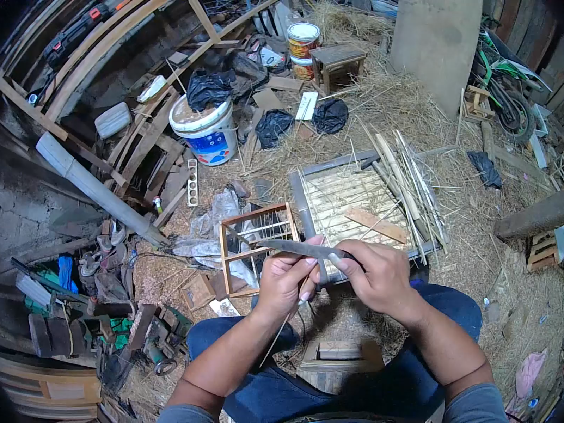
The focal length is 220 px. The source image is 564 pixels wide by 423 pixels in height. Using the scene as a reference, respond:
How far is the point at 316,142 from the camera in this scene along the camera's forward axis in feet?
3.389

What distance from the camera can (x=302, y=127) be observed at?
105.3cm

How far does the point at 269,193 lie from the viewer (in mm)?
996

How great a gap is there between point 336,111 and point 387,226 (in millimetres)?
724

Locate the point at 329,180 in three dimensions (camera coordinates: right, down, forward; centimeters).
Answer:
(13.5, -8.8, 60.7)

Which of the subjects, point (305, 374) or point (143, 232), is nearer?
point (305, 374)

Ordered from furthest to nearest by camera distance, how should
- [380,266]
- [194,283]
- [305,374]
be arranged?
[194,283]
[305,374]
[380,266]

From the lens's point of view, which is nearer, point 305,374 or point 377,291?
point 377,291

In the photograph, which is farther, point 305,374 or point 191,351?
point 305,374

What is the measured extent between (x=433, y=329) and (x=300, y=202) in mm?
462

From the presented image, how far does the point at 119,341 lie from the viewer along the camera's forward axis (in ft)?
2.701

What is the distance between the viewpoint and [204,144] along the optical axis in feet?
3.091

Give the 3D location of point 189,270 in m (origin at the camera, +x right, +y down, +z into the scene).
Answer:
(-0.438, 0.276, 0.936)

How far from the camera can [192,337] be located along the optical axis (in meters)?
0.395

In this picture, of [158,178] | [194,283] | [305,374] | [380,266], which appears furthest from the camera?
[158,178]

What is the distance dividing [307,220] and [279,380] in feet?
1.367

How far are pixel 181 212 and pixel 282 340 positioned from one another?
810 mm

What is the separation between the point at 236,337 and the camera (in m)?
0.294

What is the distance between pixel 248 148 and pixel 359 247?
37.81 inches

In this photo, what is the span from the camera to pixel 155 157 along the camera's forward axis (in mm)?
1087

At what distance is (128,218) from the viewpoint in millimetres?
785

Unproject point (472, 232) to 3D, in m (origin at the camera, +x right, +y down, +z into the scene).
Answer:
(0.866, 0.088, 0.700)

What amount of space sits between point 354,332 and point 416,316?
0.613 m
